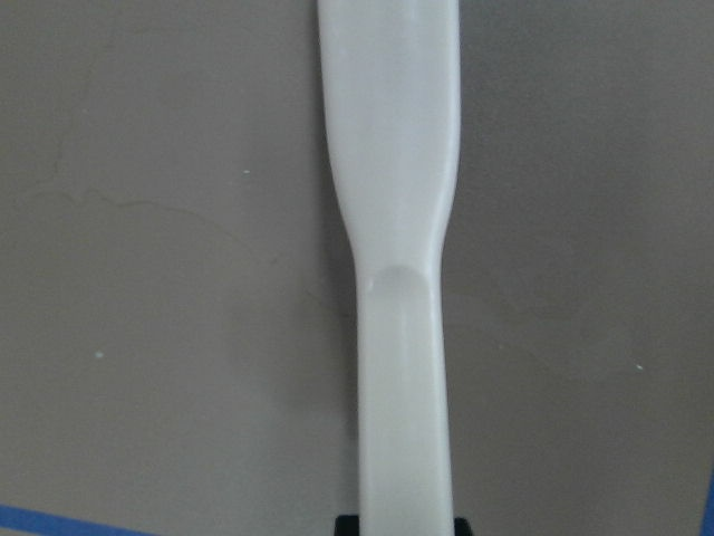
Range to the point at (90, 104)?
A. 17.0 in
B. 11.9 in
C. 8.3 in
C
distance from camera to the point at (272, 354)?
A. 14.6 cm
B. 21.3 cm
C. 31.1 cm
B
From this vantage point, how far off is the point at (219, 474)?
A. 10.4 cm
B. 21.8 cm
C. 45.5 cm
B
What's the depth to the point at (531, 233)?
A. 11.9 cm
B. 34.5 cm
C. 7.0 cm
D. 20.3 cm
D
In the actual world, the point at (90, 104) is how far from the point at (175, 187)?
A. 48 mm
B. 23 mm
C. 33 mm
A
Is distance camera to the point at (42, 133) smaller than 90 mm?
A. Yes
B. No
B
